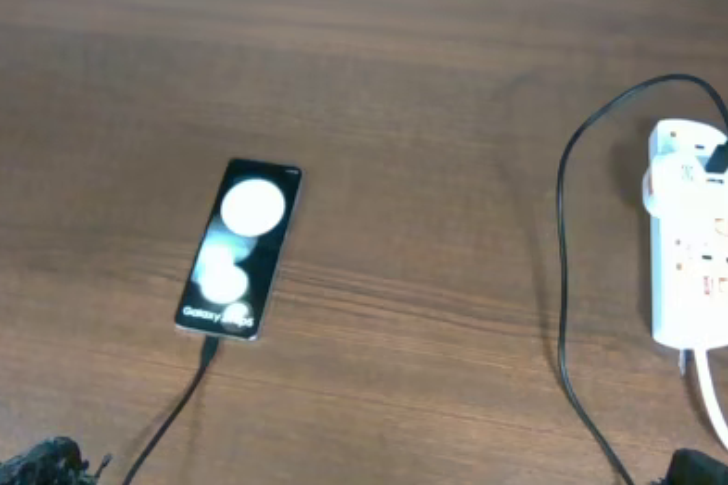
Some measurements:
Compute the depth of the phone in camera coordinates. 50.8 centimeters
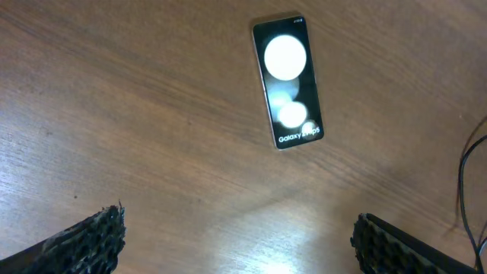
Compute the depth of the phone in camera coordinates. 31.6 centimeters
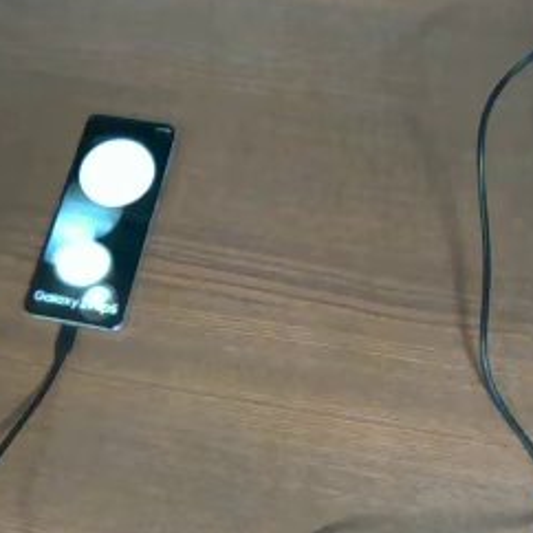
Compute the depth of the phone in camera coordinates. 50.8 centimeters
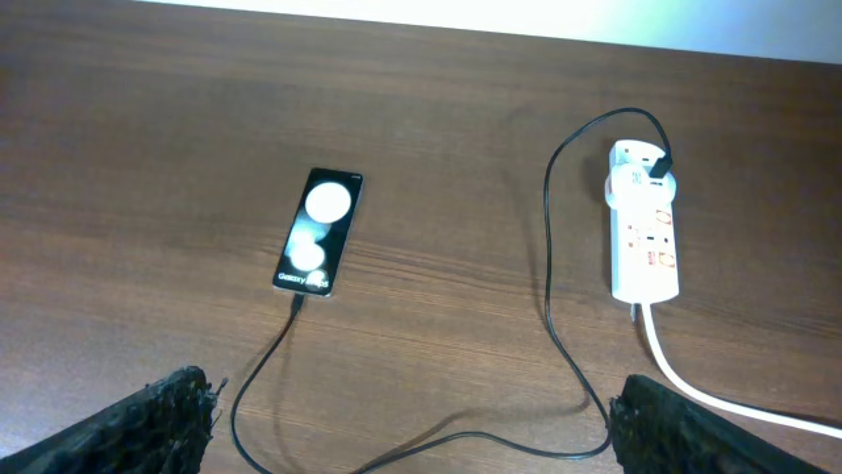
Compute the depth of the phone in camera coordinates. 50.9 centimeters
